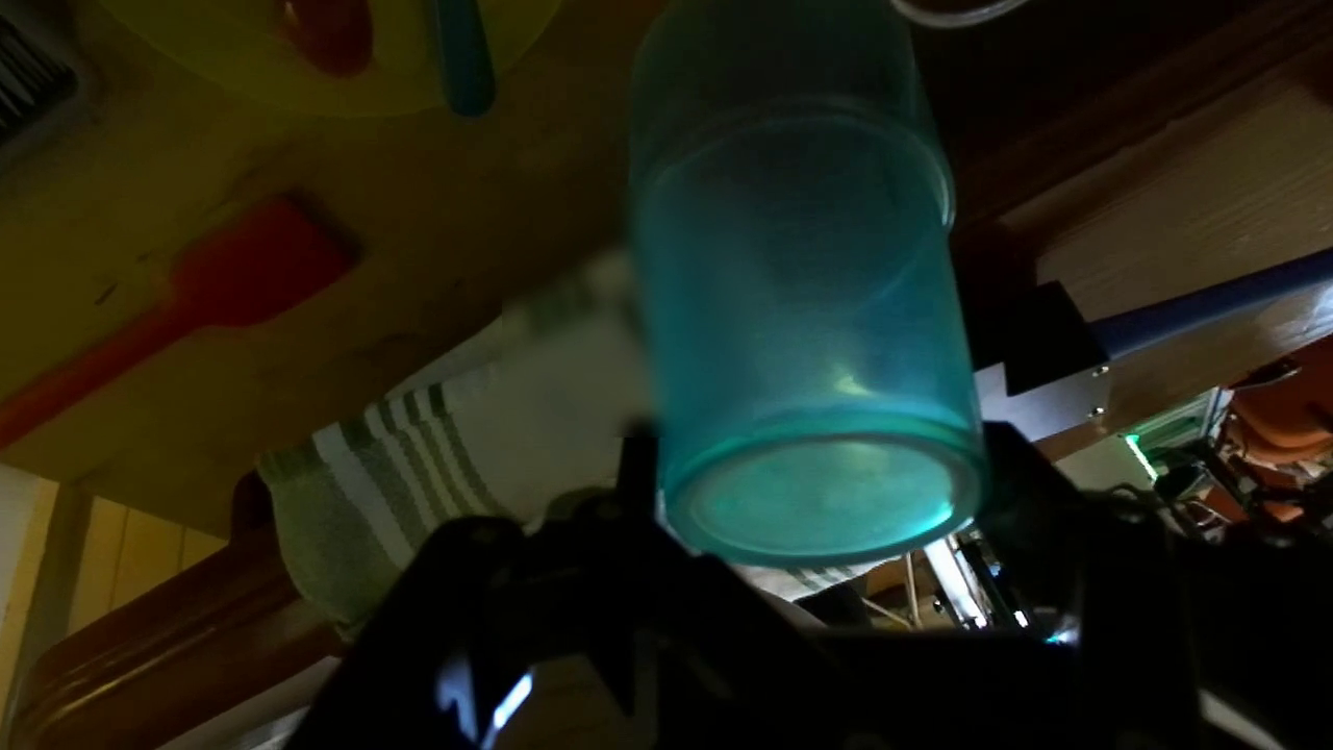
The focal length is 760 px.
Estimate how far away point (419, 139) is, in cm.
36.2
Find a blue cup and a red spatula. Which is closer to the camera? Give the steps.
Blue cup: pixel (794, 185), depth ~ 15.3 cm
Red spatula: pixel (256, 269), depth ~ 38.7 cm
Depths: 15.3 < 38.7
Answer: blue cup
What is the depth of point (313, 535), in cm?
32.7
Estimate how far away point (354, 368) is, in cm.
46.6
